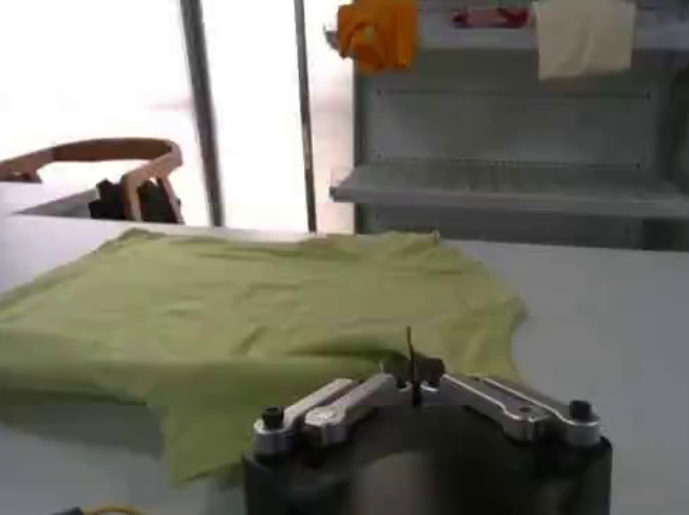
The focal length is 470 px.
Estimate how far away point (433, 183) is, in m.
1.227
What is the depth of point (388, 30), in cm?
102.7
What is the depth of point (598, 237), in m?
1.471
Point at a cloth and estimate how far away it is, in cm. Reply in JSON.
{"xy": [584, 27], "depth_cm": 97.9}
